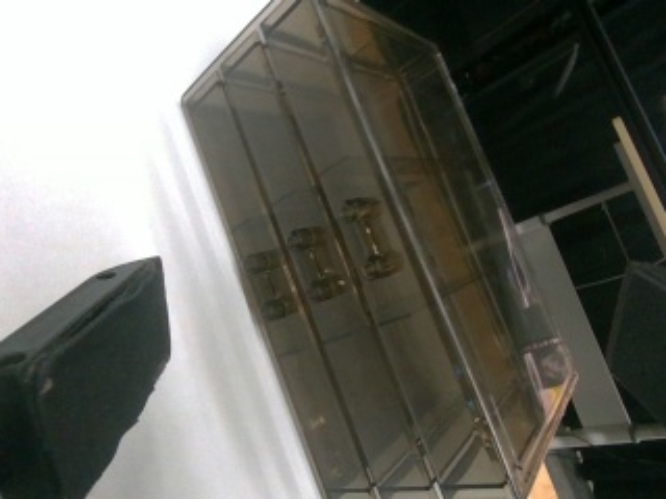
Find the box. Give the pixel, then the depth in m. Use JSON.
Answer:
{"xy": [390, 258], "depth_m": 0.188}

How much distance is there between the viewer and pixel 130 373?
0.076 m

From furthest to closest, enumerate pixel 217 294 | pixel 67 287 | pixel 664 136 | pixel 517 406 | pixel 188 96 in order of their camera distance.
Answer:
pixel 664 136 > pixel 188 96 > pixel 217 294 > pixel 517 406 > pixel 67 287

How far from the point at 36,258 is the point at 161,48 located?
142 millimetres

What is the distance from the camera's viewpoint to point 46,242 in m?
0.178

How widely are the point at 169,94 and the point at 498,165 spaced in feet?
6.001

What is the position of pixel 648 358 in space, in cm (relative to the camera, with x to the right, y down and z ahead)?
(5.8, 2.0, 8.1)

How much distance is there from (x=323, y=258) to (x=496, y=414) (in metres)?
0.097

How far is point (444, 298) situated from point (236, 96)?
141mm

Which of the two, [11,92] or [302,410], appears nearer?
[11,92]

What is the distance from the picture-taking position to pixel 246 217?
0.233m

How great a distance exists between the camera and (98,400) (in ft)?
0.222

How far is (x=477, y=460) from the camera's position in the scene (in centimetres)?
17.7

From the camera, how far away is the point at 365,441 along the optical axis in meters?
0.208

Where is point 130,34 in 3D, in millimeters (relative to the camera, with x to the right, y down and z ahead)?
(-108, -115, 241)

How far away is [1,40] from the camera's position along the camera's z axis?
0.191 m

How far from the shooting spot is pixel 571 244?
1703 mm

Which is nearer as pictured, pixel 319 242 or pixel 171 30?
pixel 319 242
